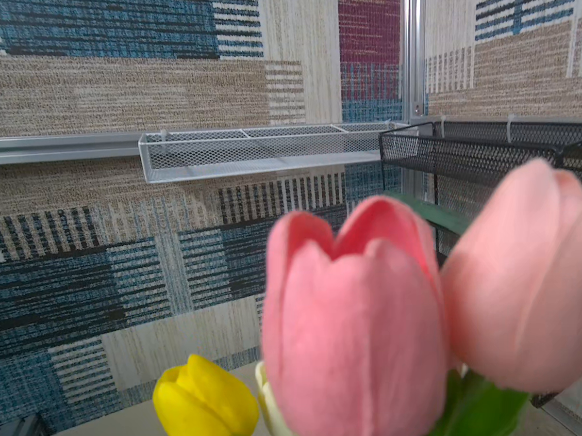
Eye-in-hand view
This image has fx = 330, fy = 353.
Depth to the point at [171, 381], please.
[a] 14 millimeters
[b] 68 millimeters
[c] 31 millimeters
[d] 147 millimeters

[d] 147 millimeters

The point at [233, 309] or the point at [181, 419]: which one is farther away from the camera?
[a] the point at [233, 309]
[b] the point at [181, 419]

[a] the point at [233, 309]

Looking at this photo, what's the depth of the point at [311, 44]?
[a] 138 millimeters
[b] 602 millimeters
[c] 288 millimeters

[b] 602 millimeters

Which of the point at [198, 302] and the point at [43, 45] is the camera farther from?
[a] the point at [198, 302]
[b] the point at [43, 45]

[a] the point at [198, 302]

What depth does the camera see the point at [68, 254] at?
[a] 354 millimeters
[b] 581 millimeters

[b] 581 millimeters

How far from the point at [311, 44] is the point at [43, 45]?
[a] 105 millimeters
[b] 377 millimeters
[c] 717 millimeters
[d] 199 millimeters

[b] 377 millimeters

